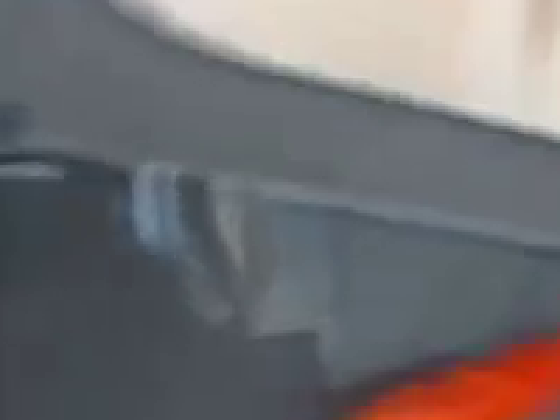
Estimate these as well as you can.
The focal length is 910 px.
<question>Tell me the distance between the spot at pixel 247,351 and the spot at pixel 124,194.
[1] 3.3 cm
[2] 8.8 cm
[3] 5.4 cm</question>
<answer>[1] 3.3 cm</answer>
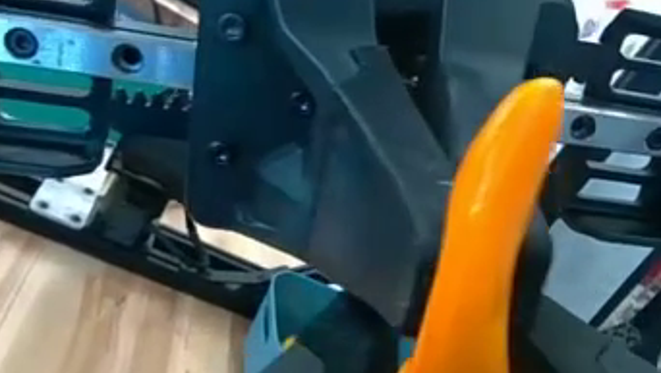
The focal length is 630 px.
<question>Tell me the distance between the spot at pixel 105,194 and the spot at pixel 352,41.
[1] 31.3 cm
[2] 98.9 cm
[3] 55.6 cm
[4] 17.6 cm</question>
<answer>[3] 55.6 cm</answer>
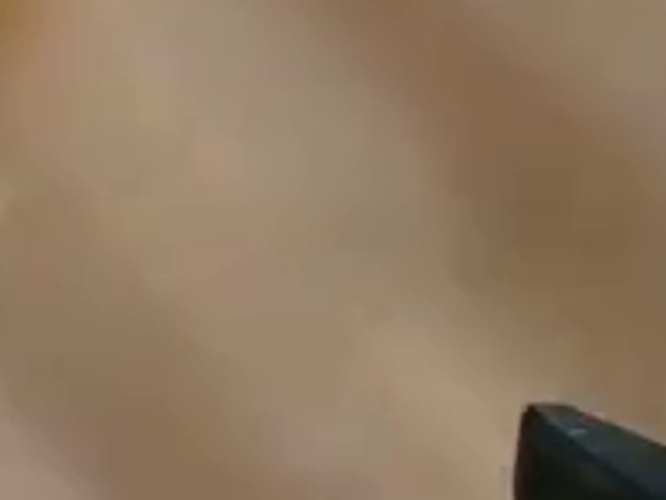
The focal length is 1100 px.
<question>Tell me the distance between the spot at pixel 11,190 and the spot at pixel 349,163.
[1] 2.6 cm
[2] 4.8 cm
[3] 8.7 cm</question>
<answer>[3] 8.7 cm</answer>
